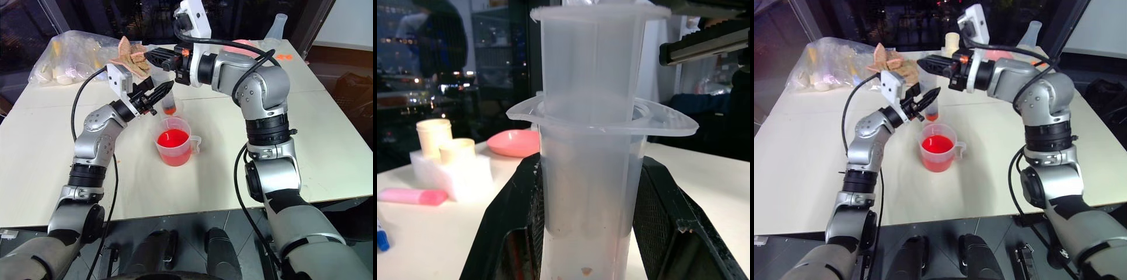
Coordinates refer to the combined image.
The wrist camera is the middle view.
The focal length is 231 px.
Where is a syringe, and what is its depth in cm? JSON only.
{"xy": [588, 175], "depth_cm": 7.2}
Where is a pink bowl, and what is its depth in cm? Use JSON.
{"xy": [514, 141], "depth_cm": 66.2}
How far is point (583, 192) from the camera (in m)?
0.07
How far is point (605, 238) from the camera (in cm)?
8.2
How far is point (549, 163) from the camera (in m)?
0.08
